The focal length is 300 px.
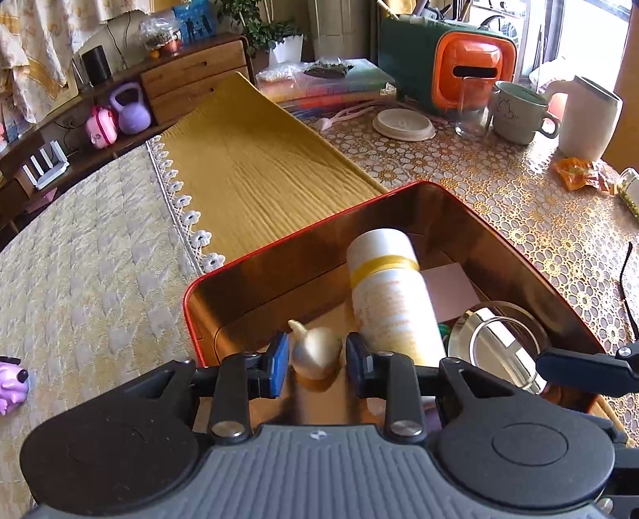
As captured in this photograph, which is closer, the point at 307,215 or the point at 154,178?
the point at 307,215

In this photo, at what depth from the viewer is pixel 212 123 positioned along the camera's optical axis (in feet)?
1.313

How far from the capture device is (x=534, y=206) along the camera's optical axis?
0.271m

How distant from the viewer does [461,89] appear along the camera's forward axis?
0.334 metres

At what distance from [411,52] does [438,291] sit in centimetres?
34.8

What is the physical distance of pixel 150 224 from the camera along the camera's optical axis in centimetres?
28.6

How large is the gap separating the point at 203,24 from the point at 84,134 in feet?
2.972

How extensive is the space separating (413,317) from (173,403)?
0.106 metres

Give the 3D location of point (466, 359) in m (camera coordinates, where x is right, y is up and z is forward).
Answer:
(0.081, -0.055, 0.147)

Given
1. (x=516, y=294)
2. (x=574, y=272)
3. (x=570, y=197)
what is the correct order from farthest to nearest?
(x=570, y=197) > (x=574, y=272) > (x=516, y=294)

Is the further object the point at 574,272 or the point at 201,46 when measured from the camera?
the point at 201,46

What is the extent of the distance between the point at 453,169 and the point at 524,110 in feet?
0.515

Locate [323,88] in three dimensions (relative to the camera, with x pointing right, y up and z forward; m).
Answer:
(0.006, 0.241, 0.380)

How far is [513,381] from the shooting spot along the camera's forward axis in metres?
0.134

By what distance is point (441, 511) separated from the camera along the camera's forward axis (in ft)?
0.116

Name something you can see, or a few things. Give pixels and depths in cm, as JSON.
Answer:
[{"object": "white-and-yellow bottle", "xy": [392, 297], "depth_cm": 14.2}, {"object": "red metal tin", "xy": [279, 248], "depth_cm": 17.3}]

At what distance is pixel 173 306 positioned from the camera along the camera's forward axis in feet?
0.727

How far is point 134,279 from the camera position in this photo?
0.242 m
